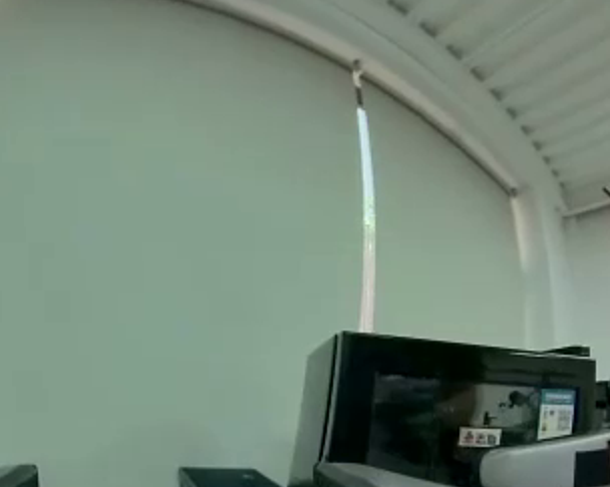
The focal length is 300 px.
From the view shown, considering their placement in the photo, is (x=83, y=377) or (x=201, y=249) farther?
(x=201, y=249)

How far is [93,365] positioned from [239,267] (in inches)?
20.96

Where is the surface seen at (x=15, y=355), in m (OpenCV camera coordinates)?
(-0.710, 0.257, 0.485)

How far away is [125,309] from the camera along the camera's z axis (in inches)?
27.60

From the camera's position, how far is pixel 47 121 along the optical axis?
28.49 inches

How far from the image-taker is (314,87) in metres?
1.460

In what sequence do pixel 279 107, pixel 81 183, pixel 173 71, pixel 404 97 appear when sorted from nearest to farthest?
pixel 81 183, pixel 173 71, pixel 279 107, pixel 404 97

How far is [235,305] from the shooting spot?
90.0 centimetres

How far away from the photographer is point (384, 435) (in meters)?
0.276

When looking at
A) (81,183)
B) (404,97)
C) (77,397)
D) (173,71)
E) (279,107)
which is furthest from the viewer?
(404,97)

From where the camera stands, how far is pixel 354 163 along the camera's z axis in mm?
1425

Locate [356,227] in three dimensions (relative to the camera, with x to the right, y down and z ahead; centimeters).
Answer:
(20.4, -6.5, 130.4)

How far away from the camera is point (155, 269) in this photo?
78.6 cm

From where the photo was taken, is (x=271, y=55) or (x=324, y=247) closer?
(x=324, y=247)

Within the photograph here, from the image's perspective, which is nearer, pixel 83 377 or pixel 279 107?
pixel 83 377

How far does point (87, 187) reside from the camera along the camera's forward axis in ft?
2.424

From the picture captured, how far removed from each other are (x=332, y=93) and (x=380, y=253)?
2.604ft

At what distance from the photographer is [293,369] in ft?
3.140

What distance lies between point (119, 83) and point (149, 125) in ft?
0.705

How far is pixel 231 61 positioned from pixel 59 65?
26.78 inches

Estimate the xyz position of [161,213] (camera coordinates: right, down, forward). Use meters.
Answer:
(-0.414, -0.105, 0.848)

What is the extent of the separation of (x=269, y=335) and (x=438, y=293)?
3.169ft

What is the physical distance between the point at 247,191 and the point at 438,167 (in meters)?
1.317
